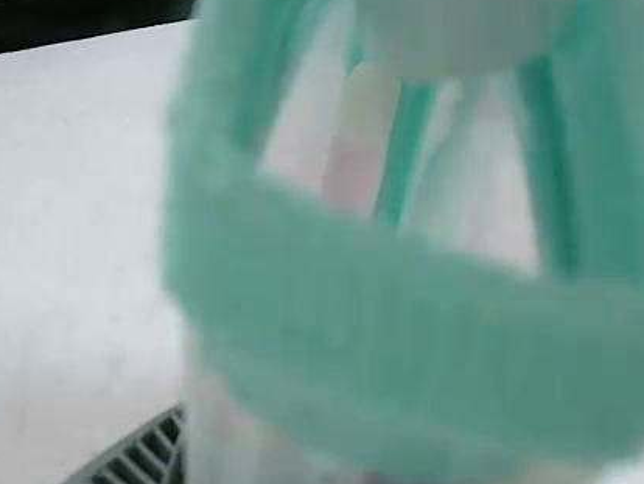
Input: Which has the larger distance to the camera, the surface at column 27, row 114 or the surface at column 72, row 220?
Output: surface at column 27, row 114
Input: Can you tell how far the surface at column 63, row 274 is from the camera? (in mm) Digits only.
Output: 312
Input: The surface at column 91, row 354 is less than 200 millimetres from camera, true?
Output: No.
